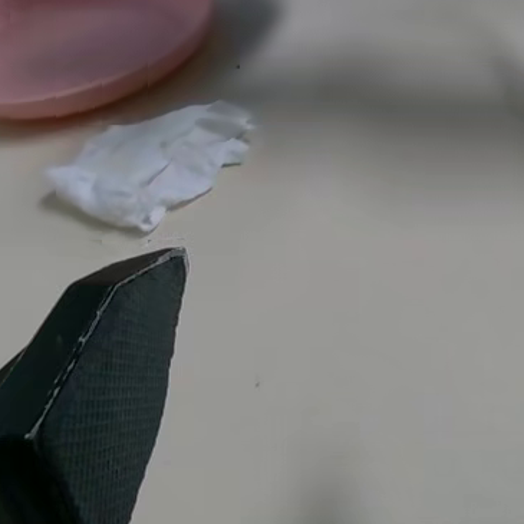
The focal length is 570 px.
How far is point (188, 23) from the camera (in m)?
0.40
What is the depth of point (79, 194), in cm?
27.5
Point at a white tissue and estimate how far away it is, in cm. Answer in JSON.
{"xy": [138, 170], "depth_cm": 28.3}
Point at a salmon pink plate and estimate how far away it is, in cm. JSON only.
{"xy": [13, 40], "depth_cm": 42.2}
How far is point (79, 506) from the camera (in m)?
0.06
